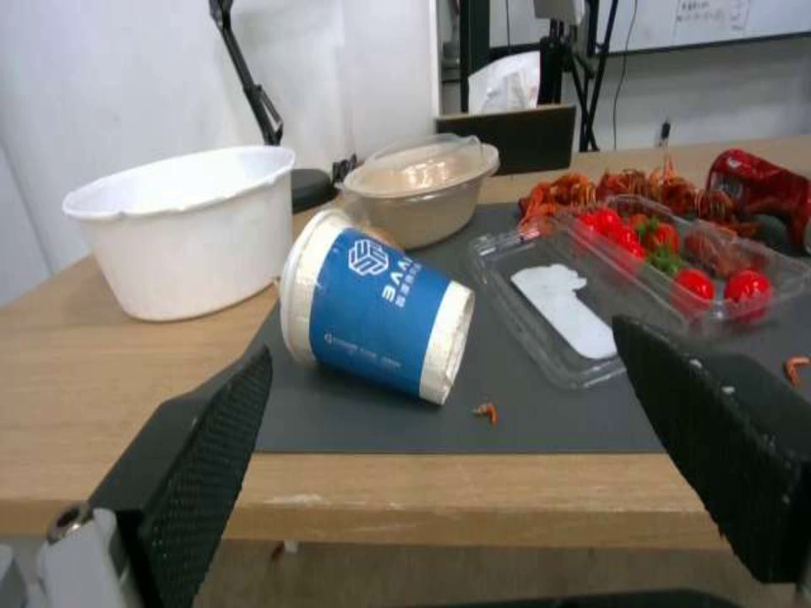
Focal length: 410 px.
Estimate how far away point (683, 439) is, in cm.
8.9
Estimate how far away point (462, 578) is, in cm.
103.3
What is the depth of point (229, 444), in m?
0.092
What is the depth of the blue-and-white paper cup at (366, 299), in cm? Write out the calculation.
Actual span ~ 13.1 cm
Edge pixels: (282, 274), (467, 330)
Span in pixels = sqrt((467 - 282)**2 + (330 - 274)**2) = 193 px
Distance from the camera = focal length * actual span / span in pixels = 410 * 13.1 / 193 = 27.8 cm
